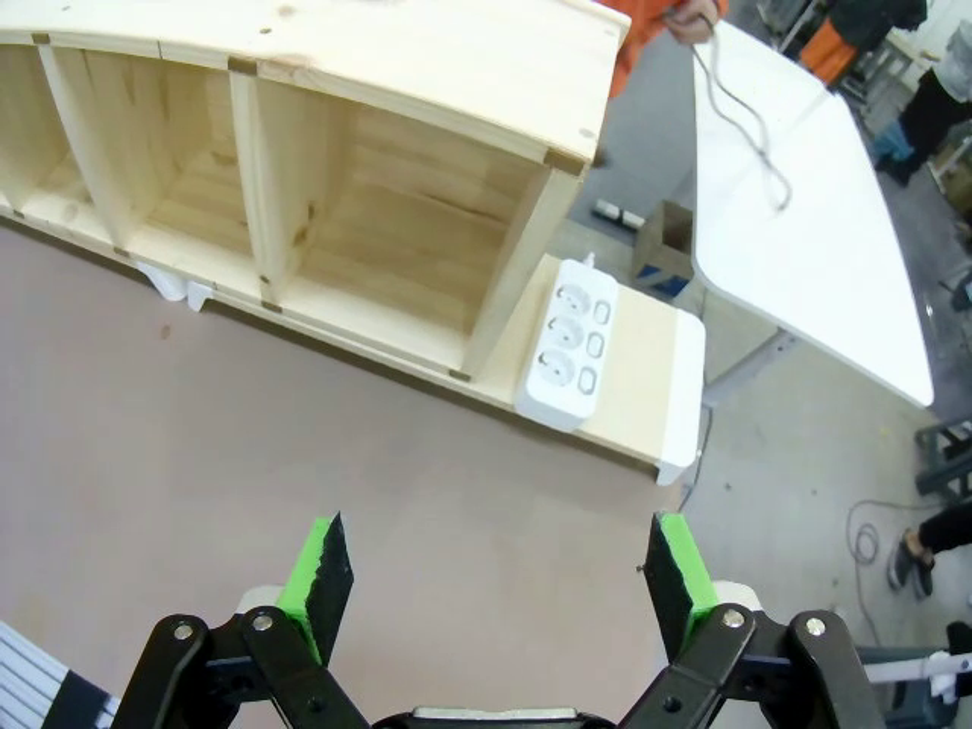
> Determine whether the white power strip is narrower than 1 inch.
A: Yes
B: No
B
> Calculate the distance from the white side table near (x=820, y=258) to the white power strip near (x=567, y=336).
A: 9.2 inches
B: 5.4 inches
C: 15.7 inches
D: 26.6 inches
D
